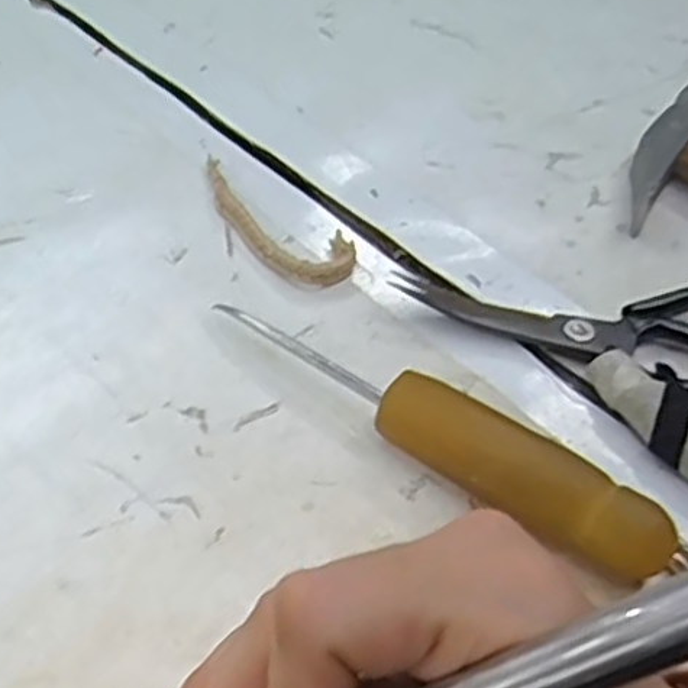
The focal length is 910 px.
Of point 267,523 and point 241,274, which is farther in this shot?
point 241,274

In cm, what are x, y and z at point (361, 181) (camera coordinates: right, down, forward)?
(0.8, -7.4, 42.6)

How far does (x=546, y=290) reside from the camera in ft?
1.267

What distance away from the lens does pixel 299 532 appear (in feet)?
1.004

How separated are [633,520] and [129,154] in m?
0.274

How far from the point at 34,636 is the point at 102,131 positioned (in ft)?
0.816

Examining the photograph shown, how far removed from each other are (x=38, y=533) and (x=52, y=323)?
9.3 centimetres

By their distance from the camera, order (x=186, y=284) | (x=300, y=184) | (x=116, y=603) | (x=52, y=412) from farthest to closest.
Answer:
(x=300, y=184), (x=186, y=284), (x=52, y=412), (x=116, y=603)

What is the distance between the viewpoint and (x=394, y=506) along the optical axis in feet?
1.032

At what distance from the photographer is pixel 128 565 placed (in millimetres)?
288

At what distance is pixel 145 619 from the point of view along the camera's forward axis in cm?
27.7

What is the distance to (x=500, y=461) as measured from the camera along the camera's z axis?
30.1 cm

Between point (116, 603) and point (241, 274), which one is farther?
point (241, 274)

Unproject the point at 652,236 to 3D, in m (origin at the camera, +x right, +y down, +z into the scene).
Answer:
(0.136, -0.047, 0.413)

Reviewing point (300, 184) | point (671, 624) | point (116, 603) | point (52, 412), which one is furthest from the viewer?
point (300, 184)

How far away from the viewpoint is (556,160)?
1.451 feet

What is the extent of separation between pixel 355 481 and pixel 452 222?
0.469 feet

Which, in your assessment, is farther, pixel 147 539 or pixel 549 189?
pixel 549 189

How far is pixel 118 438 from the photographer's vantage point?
32.0 cm

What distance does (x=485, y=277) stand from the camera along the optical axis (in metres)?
0.391

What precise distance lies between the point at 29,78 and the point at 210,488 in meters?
0.251

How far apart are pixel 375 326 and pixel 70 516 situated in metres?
0.142

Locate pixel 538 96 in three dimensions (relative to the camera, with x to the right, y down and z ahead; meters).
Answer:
(0.096, -0.123, 0.470)
